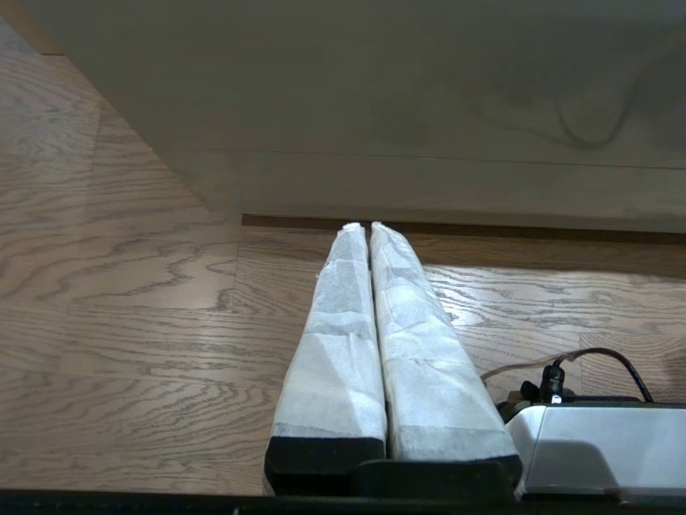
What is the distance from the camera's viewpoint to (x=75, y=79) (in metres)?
0.911

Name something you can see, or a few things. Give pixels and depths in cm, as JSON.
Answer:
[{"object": "floor", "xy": [45, 287], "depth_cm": 83.0}]

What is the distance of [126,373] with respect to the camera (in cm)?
80.1

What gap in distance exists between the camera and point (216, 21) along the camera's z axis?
314mm

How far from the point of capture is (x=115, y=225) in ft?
2.809

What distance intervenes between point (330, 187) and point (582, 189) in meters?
0.318

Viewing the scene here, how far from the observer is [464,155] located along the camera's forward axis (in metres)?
0.515

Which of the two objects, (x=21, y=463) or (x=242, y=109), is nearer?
(x=242, y=109)

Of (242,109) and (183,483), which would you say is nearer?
(242,109)

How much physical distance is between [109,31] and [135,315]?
599 millimetres

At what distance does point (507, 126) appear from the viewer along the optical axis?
448 millimetres

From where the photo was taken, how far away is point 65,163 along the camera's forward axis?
2.888ft

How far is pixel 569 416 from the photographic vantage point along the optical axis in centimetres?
56.7

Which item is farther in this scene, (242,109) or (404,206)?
(404,206)

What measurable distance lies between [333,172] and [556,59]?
0.955 ft

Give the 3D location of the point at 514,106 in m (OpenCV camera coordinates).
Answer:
(0.146, -0.129, 0.409)

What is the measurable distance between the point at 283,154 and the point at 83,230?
1.746 ft

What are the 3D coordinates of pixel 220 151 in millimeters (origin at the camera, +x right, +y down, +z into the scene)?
(-138, -119, 526)
